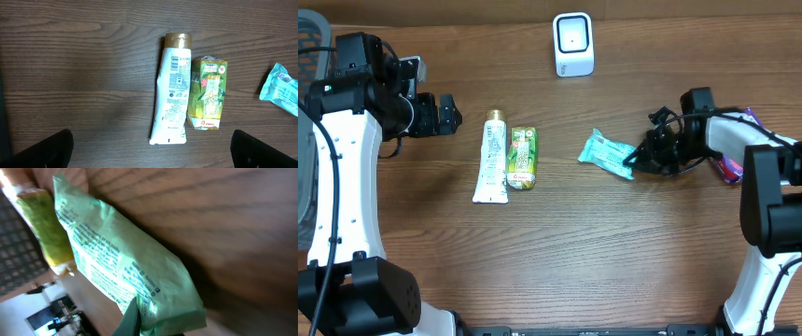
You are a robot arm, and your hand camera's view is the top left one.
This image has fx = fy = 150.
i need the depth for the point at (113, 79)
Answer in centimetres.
The estimated depth of the point at (113, 79) from the camera is 28.2 centimeters.
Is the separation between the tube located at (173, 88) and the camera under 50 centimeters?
Yep
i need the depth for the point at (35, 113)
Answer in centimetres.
The depth of the point at (35, 113) is 26.6 centimeters.
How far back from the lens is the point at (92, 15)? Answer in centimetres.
The camera sees the point at (92, 15) at a depth of 26.8 centimeters.
